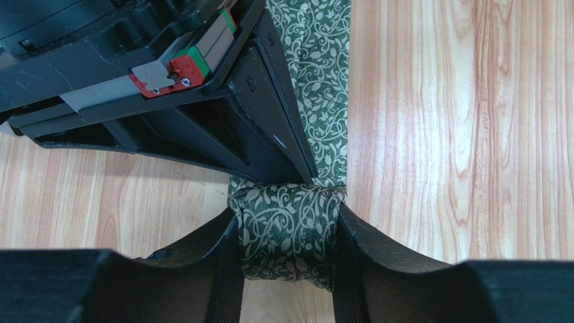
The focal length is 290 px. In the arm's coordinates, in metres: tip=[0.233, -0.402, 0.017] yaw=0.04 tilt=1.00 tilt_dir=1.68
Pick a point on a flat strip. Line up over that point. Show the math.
Flat strip: at (323, 74)
Where the gripper would land: (289, 201)
Offset right in the picture ≈ 0.018 m
Offset up in the picture ≈ 0.065 m
Picture right, in the arm's axes = (cos(yaw), sin(yaw)) = (cos(0.04), sin(0.04)) = (0.999, 0.040)
Picture up, in the arm's axes = (-sin(yaw), cos(yaw)) = (-0.040, 0.999)
Move = offset right × picture right + offset up × picture up = 0.018 × (0.999, 0.040) + 0.065 × (-0.040, 0.999) = (0.015, 0.066) m
New position = tip + move = (0.233, -0.402) + (0.015, 0.066) = (0.248, -0.336) m
Length of the move = √(0.015² + 0.066²) = 0.068 m
Lined up to begin with (within 0.02 m)? 0.068 ≥ 0.02, so no
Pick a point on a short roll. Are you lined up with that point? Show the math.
Short roll: at (288, 232)
Where the gripper would land: (289, 201)
Offset right in the picture ≈ 0.004 m
Offset up in the picture ≈ -0.012 m
Picture right, in the arm's axes = (cos(yaw), sin(yaw)) = (cos(0.04), sin(0.04)) = (0.999, 0.040)
Picture up, in the arm's axes = (-sin(yaw), cos(yaw)) = (-0.040, 0.999)
Move = offset right × picture right + offset up × picture up = 0.004 × (0.999, 0.040) + (-0.012) × (-0.040, 0.999) = (0.004, -0.012) m
New position = tip + move = (0.233, -0.402) + (0.004, -0.012) = (0.237, -0.414) m
Length of the move = √(0.004² + (-0.012)²) = 0.013 m
Lined up (within 0.02 m)? 0.013 < 0.02, so yes
